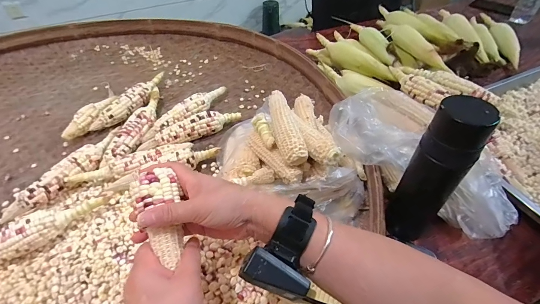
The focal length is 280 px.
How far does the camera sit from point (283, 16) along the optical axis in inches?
102.25

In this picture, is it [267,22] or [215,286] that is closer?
[215,286]

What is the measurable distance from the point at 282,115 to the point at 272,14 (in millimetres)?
2192

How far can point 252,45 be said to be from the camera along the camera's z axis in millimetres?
819

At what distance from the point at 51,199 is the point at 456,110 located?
2.064 ft

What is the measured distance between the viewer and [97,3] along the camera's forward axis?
1983mm

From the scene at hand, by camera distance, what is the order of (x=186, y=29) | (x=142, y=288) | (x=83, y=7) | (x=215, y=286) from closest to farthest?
(x=142, y=288) → (x=215, y=286) → (x=186, y=29) → (x=83, y=7)

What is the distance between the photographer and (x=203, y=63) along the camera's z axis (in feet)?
2.75

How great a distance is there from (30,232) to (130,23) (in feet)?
2.34

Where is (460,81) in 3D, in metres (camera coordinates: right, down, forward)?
(0.421, -0.156, 0.611)

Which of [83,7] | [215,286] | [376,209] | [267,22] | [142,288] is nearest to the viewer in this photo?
[142,288]

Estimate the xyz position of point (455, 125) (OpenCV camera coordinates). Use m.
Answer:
(0.198, -0.028, 0.296)

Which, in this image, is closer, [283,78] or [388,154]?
[388,154]

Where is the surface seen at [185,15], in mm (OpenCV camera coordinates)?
(-700, -1135, 2321)

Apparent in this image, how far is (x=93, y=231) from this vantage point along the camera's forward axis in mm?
458

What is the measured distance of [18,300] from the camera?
39.1cm

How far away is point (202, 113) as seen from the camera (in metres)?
0.61

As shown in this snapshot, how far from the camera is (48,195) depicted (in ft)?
1.59

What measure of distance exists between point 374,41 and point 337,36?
5.94 inches

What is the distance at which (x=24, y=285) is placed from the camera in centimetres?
40.4

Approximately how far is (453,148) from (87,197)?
58.1 cm

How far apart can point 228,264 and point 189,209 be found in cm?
15.9

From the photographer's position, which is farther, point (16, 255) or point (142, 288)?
point (16, 255)
